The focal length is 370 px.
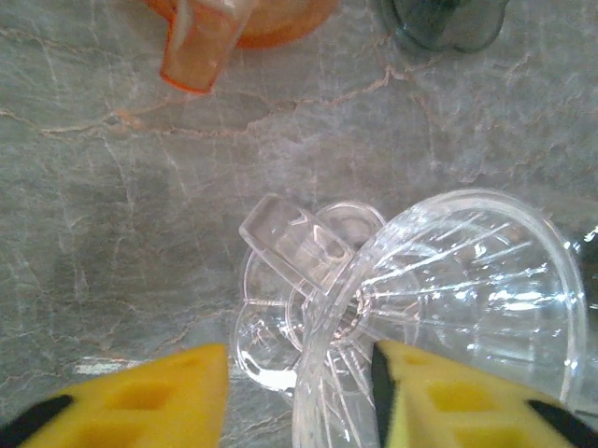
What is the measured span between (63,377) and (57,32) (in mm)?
123

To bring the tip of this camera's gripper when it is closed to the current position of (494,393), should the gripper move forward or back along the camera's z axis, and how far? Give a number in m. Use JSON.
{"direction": "back", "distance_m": 0.029}

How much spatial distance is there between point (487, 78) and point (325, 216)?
130mm

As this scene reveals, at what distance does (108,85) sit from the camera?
0.133m

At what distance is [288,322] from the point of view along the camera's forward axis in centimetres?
16.9

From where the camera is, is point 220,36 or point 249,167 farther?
point 249,167

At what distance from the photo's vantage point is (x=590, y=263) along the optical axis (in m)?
0.264

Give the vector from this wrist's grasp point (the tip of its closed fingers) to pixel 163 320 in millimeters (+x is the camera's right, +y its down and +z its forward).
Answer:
(-54, 4, 53)

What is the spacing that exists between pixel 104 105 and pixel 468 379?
0.141m

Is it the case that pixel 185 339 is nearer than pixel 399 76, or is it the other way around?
pixel 185 339

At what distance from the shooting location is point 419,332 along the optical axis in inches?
7.72

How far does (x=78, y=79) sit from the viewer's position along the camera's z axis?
0.422 feet

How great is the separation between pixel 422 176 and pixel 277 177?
8.3cm

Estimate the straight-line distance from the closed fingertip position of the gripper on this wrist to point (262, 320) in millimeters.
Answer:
72

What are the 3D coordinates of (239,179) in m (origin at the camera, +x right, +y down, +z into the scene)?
(-0.023, -0.019, 0.155)

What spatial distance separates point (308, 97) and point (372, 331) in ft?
0.385

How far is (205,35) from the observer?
8.2 centimetres

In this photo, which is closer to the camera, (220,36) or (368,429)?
(220,36)

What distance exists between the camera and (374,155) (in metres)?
0.181

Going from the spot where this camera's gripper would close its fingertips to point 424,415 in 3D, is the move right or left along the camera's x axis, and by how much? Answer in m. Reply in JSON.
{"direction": "right", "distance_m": 0.020}

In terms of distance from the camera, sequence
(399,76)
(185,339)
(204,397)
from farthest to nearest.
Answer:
1. (399,76)
2. (185,339)
3. (204,397)

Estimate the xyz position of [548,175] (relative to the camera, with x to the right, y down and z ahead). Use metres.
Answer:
(0.167, -0.033, 0.238)

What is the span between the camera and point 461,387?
70mm

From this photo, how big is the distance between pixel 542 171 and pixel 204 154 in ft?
0.704

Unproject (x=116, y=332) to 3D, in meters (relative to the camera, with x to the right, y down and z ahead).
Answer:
(-0.068, 0.041, 0.140)

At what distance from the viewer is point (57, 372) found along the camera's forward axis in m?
0.133

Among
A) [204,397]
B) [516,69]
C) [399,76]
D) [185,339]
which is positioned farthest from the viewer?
[516,69]
